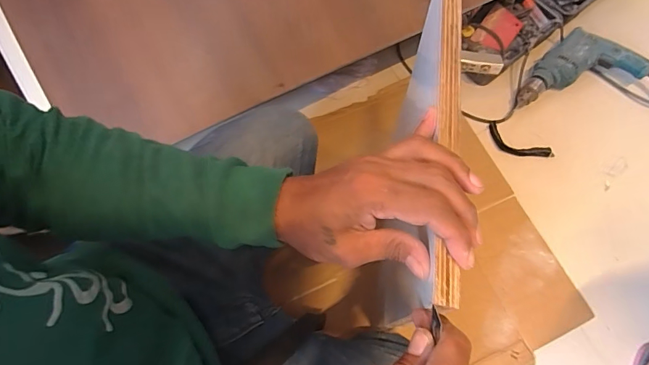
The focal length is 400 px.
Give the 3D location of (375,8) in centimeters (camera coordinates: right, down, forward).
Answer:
(9.7, -33.0, 76.6)

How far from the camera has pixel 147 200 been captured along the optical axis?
0.319m

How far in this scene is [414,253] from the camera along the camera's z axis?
0.289 m

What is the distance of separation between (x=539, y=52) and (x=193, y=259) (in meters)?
0.890

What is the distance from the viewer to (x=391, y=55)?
3.094 ft

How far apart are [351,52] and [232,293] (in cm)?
49.3

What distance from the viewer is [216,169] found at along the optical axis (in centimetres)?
33.1

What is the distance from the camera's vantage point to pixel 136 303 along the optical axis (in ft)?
1.246

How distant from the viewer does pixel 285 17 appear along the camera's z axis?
0.748m

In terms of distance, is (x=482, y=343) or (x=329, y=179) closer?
(x=329, y=179)

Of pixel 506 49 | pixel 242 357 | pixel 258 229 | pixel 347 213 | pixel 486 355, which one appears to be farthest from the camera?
pixel 506 49

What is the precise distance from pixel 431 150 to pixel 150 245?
0.337 metres

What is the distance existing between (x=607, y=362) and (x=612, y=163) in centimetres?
39.3

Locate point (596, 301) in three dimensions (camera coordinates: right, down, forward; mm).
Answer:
(505, 220, 726)

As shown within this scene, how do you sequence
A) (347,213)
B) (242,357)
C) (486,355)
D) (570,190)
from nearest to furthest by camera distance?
1. (347,213)
2. (242,357)
3. (486,355)
4. (570,190)

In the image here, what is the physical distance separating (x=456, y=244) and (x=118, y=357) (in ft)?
0.867

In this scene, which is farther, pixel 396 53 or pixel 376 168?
pixel 396 53

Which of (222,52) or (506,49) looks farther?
(506,49)

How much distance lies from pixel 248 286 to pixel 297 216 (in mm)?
215

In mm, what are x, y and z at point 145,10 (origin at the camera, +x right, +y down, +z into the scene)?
(-303, -291, 704)

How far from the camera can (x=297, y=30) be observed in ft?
2.451

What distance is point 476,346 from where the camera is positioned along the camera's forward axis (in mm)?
704

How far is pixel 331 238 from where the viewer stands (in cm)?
29.3
